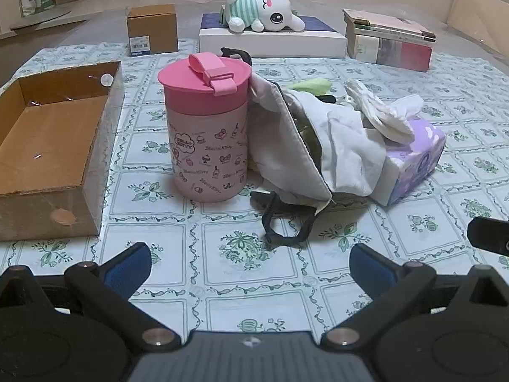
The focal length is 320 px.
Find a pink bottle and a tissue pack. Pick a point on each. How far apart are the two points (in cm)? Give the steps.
Pink bottle: pixel (204, 88), depth ≈ 26.3 cm
Tissue pack: pixel (408, 164), depth ≈ 30.7 cm
Offset across the image ≈ 21.7 cm
Depth offset = 30.7 - 26.3 = 4.4 cm
Total distance = √(offset across the image² + depth offset²) = √(21.7² + 4.4²) = 22.1 cm
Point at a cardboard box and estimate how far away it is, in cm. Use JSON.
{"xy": [152, 26], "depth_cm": 67.7}
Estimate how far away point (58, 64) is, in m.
0.67
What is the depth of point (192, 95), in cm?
26.8
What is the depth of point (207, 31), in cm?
68.9
